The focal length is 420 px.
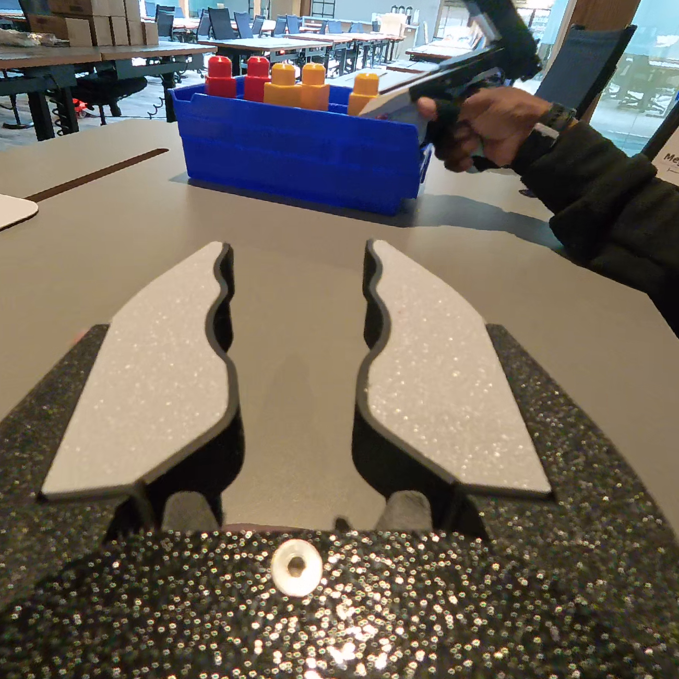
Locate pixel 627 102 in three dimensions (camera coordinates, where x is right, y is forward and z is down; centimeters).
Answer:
(271.2, 399.2, -229.1)

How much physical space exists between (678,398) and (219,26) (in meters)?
5.200

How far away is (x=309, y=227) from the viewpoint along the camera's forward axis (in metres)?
0.421

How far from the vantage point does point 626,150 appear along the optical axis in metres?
3.901

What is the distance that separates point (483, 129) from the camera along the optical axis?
0.414 metres

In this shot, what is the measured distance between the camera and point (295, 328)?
0.955 ft

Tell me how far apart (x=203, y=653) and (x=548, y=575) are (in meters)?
0.043

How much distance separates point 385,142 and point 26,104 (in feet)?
15.768

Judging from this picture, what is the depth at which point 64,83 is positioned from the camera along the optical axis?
1.674 meters

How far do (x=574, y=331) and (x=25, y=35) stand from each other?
2.617 meters

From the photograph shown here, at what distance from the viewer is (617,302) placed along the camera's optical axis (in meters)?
0.376

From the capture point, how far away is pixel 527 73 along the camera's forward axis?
15.97 inches

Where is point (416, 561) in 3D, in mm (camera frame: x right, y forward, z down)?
(9, 56, 26)

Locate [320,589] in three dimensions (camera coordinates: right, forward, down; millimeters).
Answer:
(-3, 53, 28)

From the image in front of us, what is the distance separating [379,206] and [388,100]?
0.108 metres

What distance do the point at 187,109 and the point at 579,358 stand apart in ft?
1.460

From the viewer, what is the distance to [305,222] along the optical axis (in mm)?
430

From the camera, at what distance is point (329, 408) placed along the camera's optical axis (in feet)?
0.789
